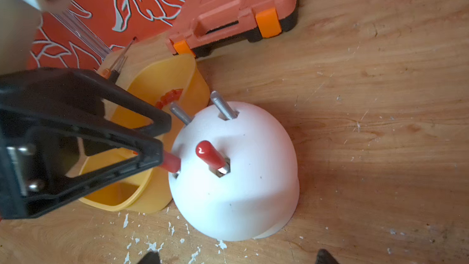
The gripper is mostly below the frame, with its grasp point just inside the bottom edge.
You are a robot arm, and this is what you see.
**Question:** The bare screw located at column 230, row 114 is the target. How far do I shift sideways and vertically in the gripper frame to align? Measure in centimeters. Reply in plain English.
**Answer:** Move the gripper 0.7 centimetres left and 3.4 centimetres up.

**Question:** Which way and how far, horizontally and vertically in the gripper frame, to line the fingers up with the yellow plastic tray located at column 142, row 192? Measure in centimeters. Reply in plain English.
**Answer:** Go 11.6 centimetres left and 7.6 centimetres down.

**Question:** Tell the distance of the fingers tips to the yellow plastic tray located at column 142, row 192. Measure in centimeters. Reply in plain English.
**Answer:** It's 19.4 centimetres.

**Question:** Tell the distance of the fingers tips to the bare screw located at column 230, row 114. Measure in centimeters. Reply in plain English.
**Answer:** It's 9.6 centimetres.

